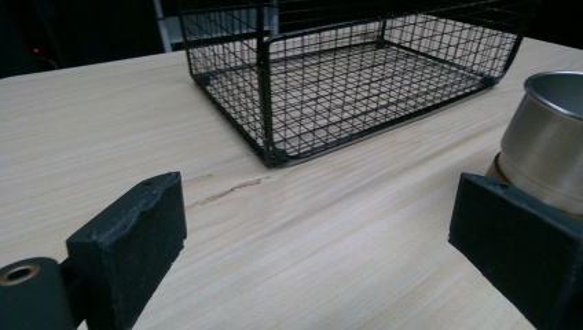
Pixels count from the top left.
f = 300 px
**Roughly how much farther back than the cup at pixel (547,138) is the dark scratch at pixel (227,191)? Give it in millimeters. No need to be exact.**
67 mm, approximately.

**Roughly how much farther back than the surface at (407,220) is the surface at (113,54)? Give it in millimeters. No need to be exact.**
1410 mm, approximately.

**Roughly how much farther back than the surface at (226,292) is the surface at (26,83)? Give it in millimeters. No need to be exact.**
212 mm, approximately.

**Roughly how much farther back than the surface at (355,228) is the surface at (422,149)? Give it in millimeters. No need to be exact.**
71 mm, approximately.

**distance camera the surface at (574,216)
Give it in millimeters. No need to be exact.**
The surface at (574,216) sits about 155 mm away.

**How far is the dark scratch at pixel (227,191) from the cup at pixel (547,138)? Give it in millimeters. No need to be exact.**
roughly 187 mm

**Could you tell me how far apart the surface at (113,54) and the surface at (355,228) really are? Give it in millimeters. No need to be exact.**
It comes to 1847 mm.

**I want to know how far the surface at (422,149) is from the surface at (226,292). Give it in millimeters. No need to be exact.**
Approximately 198 mm.

